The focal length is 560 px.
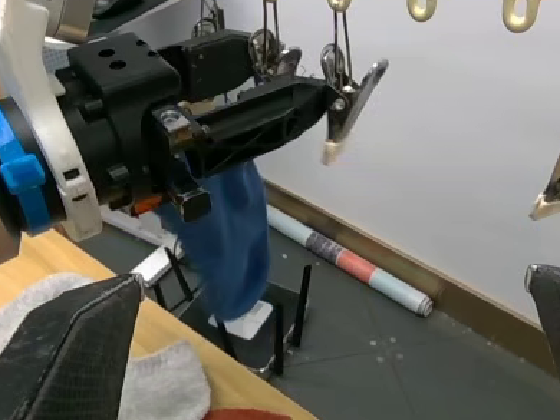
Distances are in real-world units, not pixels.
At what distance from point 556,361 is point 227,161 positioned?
0.152 m

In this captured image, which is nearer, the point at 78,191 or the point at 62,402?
the point at 62,402

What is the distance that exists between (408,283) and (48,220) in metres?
1.157

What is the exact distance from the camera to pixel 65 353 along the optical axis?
2.85 inches

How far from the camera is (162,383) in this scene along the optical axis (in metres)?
0.368

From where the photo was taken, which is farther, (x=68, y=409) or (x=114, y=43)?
(x=114, y=43)

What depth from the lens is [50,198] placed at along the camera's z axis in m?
0.198

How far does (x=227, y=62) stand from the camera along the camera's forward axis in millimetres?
246

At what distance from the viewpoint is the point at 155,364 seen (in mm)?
380

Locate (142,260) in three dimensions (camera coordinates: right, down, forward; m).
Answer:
(-0.340, 0.125, 1.393)

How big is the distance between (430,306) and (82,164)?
1134mm

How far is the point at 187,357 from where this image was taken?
38.4 cm

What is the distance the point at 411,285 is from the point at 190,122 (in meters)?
1.146

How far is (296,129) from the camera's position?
24.4cm

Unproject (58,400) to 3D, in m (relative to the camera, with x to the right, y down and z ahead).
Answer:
(-0.028, 0.024, 0.069)

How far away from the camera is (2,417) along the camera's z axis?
6.2 cm

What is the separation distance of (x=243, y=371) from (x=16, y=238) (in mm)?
222

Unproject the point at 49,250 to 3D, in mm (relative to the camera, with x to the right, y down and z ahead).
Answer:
(-195, 34, 474)

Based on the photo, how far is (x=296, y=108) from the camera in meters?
0.233
